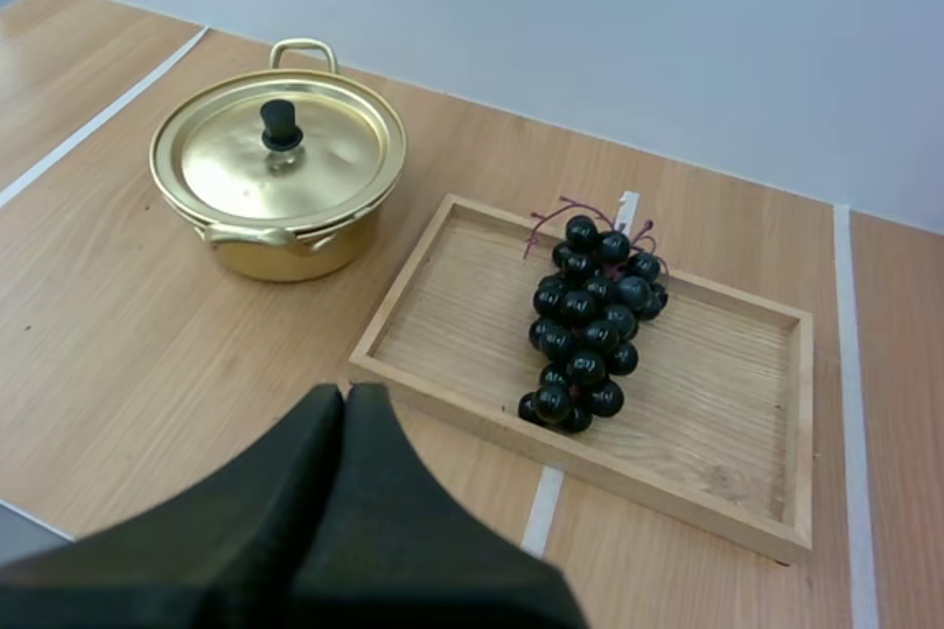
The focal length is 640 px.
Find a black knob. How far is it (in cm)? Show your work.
Location: (282, 135)
Endpoints: (280, 99), (283, 150)
Apparent span = √((283 − 280)² + (150 − 99)²) = 51 px
Real span ≈ 3.3 cm
Distance = focal length × real span / apparent span = 640 × 3.3 / 51 = 41.4 cm
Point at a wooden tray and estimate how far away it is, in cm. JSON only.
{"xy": [707, 447], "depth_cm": 36.8}
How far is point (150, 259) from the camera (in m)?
0.453
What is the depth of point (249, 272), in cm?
43.0
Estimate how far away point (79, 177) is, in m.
0.506
